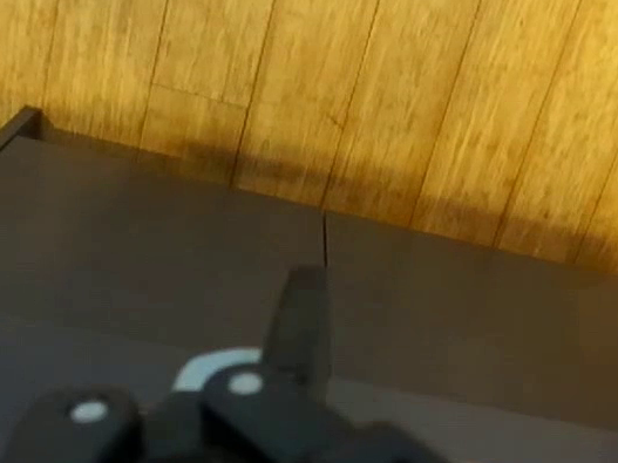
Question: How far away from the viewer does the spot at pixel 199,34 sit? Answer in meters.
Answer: 1.33 m

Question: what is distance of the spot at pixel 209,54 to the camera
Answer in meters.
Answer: 1.34 m

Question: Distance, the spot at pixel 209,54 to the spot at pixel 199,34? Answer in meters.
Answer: 0.03 m

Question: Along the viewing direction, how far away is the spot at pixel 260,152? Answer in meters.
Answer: 1.40 m

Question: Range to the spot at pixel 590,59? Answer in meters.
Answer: 1.34 m

